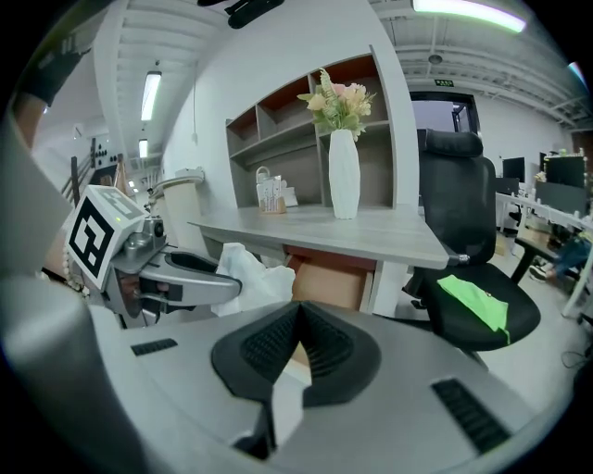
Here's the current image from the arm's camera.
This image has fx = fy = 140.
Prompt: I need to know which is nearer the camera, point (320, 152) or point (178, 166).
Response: I'd say point (320, 152).

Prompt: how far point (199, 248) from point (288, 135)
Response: Estimated: 116 centimetres.

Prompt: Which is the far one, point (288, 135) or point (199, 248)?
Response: Point (199, 248) is further.

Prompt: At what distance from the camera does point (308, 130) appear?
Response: Depth: 51 centimetres.

